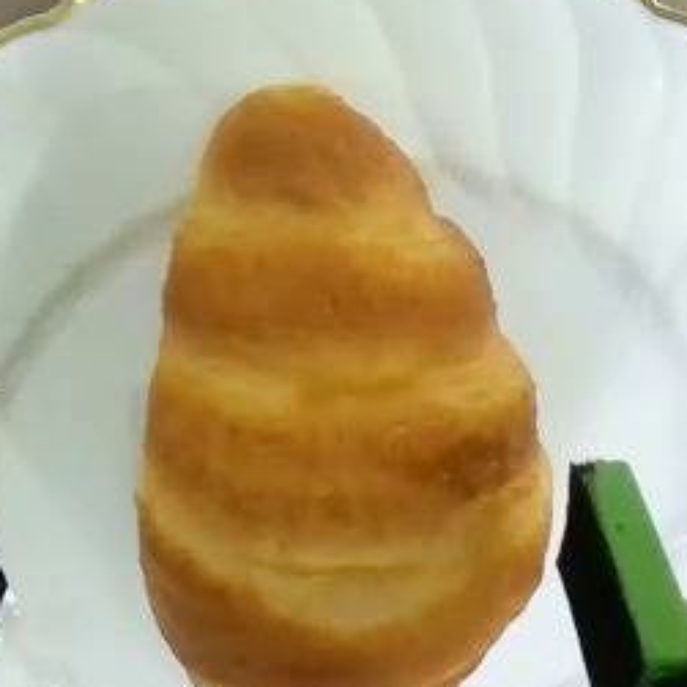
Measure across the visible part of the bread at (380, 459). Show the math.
Actual size ≈ 6.2 cm
Edges: (147, 434), (547, 477)
Size in the image = √((547 − 147)² + (477 − 434)²) = 402 px
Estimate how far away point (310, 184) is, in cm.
13.2
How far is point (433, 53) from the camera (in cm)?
14.8
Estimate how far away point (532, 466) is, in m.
0.147
